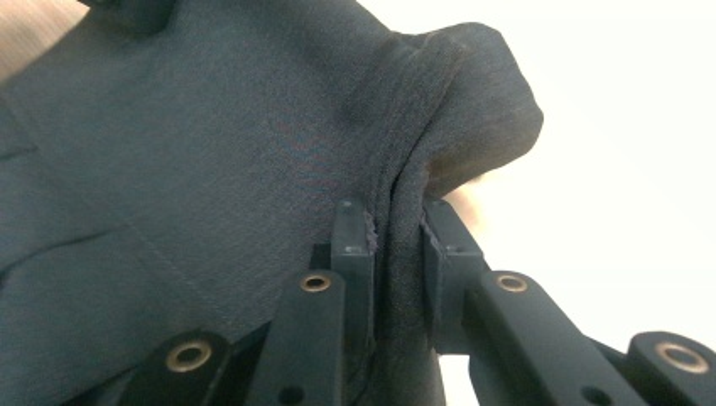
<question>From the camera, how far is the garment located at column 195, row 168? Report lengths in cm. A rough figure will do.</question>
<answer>16 cm</answer>
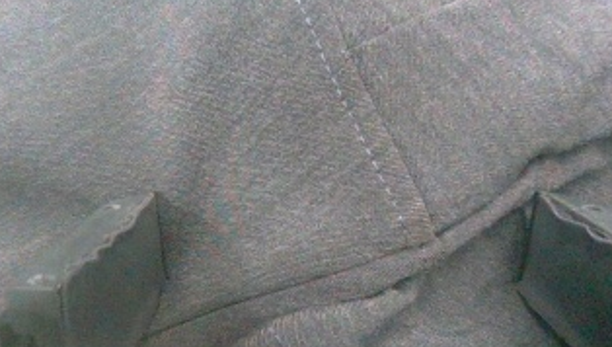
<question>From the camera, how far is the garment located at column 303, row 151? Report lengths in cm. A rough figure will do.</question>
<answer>10 cm</answer>
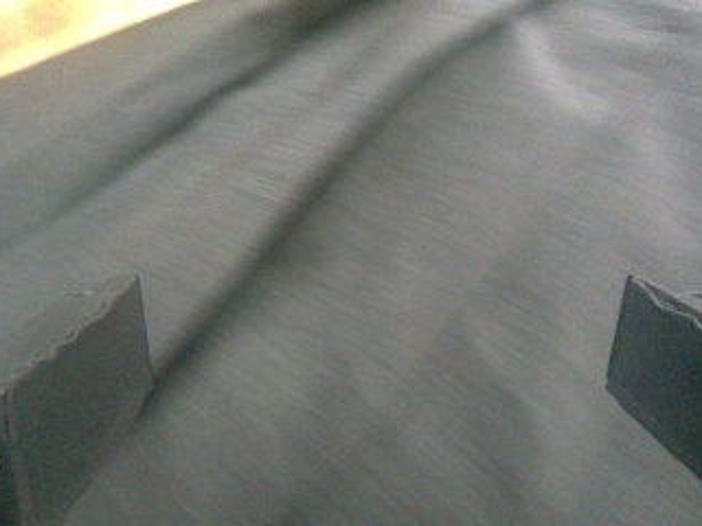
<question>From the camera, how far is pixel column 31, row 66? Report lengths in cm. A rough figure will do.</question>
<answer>23 cm</answer>
